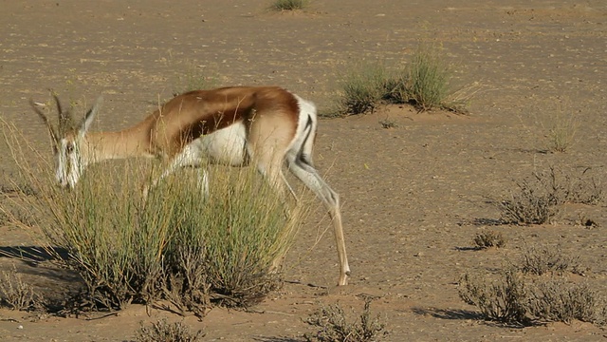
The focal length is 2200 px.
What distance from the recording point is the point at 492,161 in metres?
25.6

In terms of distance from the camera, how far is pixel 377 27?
2100 inches

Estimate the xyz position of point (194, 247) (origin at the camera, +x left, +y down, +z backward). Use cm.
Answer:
(66, 46, -1334)

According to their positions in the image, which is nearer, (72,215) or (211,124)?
(72,215)

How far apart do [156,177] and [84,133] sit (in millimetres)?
1724

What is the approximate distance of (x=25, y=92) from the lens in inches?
1330

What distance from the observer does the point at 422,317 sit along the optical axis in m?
13.5

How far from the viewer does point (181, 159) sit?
14.4 metres

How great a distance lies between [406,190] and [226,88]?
20.2 feet

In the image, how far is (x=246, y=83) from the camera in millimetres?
36437

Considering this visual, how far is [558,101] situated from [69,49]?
1289 cm

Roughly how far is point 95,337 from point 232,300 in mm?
1332

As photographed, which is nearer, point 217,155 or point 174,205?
point 174,205

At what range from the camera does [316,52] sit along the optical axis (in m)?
44.1

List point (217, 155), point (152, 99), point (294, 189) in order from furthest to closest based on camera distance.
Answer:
point (152, 99) → point (294, 189) → point (217, 155)

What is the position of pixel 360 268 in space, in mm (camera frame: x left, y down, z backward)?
(-432, 732, -16609)

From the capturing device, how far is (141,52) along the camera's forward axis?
43.5 meters

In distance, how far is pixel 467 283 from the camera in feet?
45.5

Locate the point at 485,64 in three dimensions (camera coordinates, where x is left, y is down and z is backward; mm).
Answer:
(-3432, -2016, -41656)

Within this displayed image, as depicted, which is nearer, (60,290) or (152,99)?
(60,290)

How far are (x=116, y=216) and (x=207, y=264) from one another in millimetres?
621

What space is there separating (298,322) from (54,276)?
236cm

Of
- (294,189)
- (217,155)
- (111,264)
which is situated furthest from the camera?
(294,189)
